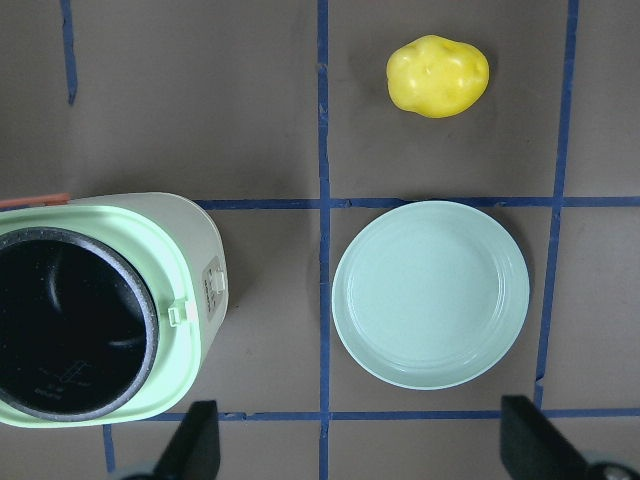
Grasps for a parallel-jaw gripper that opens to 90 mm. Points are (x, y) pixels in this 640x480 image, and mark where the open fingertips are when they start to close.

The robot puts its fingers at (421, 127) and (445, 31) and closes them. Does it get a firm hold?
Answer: Yes

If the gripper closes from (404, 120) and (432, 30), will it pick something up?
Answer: Yes

